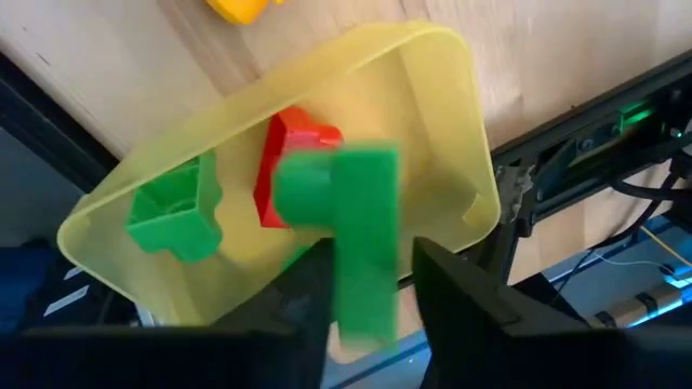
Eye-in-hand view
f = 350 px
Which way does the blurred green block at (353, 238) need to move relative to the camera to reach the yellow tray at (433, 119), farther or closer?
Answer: farther
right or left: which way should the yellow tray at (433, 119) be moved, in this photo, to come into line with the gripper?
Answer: left
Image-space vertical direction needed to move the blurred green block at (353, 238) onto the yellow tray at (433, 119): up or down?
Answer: up
